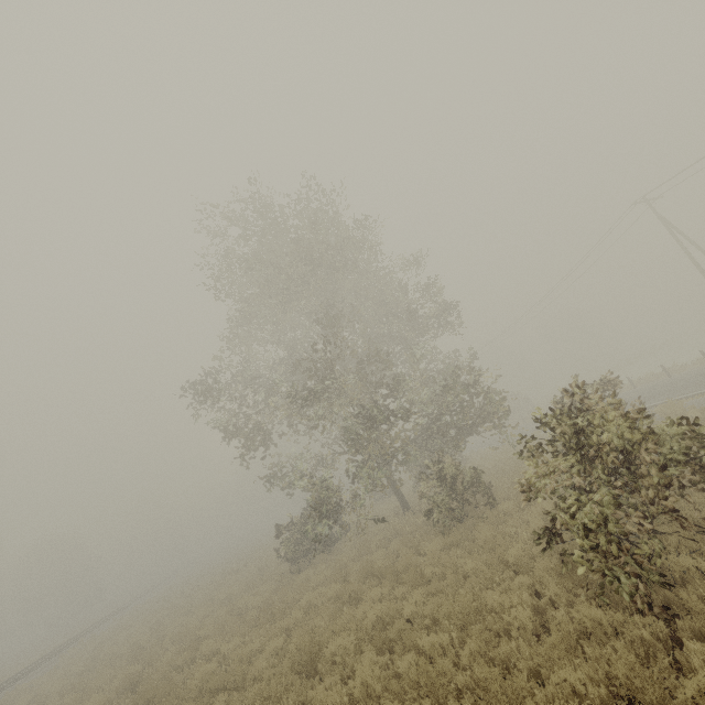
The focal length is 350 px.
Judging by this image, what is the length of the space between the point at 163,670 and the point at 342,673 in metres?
8.60

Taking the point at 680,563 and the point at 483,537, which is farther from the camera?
the point at 483,537

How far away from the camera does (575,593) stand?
20.8ft

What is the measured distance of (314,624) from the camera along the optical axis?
10.2m

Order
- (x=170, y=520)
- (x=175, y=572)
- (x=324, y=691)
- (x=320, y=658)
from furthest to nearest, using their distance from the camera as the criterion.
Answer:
(x=170, y=520) > (x=175, y=572) > (x=320, y=658) > (x=324, y=691)

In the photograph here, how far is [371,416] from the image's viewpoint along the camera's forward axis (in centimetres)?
1363

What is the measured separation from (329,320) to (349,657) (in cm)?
1220

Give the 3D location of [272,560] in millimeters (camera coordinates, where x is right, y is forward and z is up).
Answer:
(-5409, 23875, -14064)

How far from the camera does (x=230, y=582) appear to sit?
22719mm

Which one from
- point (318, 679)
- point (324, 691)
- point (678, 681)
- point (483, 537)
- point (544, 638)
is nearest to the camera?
point (678, 681)

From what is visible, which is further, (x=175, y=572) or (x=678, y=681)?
(x=175, y=572)

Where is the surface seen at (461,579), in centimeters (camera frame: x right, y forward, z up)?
(257, 834, -538)

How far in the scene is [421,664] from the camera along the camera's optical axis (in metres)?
5.48

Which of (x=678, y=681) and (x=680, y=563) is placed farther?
(x=680, y=563)

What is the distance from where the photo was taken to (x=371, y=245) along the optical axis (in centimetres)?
1834

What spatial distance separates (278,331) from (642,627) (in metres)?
21.1

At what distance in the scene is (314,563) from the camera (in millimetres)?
17531

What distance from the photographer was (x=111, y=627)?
28188mm

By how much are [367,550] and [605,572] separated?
11980mm

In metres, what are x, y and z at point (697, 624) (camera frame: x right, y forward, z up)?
(4.33, 4.42, -3.41)

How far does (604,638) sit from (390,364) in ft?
42.1
